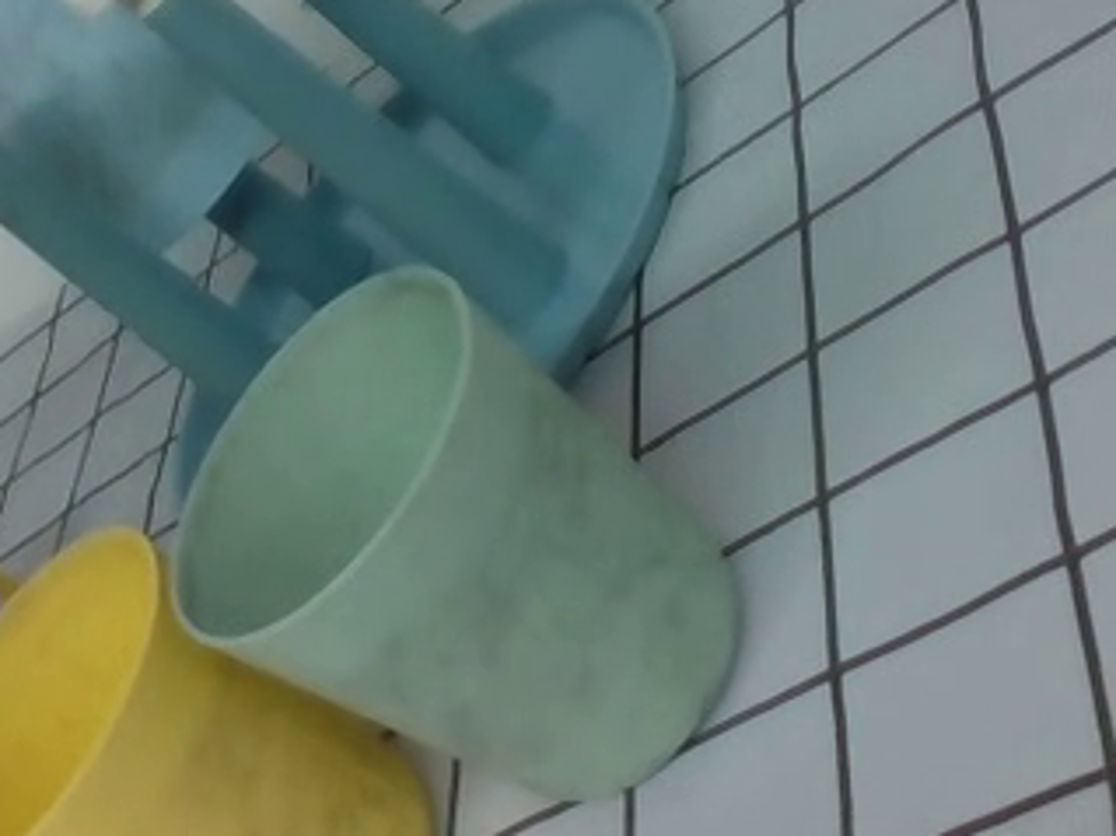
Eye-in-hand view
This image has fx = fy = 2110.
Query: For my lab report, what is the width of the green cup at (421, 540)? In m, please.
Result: around 0.062 meters
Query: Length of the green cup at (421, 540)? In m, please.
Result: around 0.098 meters
